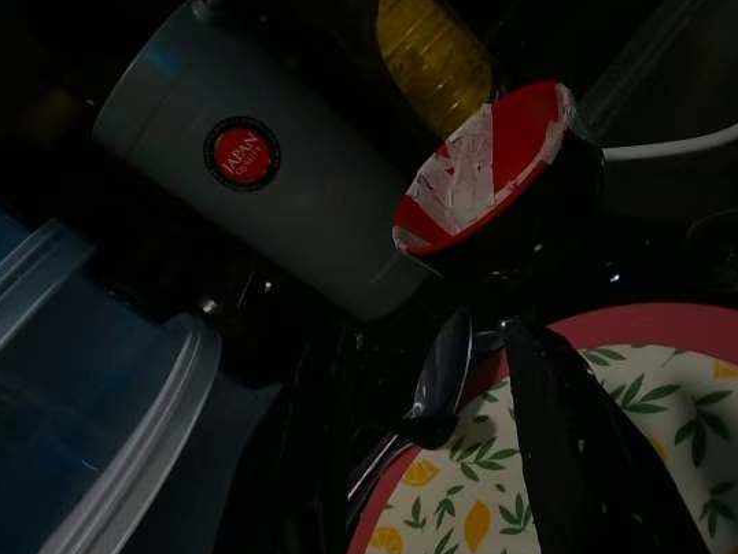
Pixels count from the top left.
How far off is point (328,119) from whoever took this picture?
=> approximately 396 millimeters
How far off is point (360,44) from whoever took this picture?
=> approximately 428 millimeters
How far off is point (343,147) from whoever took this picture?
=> approximately 398 millimeters
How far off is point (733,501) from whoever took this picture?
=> approximately 152 millimeters
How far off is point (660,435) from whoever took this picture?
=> approximately 178 millimeters
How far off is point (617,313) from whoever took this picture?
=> approximately 226 millimeters
